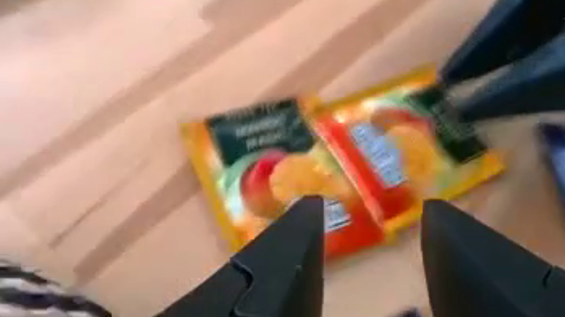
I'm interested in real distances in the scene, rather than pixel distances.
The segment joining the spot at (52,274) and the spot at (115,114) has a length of 0.066 m.
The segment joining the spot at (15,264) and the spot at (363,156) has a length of 0.134 m.
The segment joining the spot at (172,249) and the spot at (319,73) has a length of 0.107 m.
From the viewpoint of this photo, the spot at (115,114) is 0.218 m away.
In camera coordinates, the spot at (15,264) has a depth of 0.177 m.
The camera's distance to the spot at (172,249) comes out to 0.194 m.
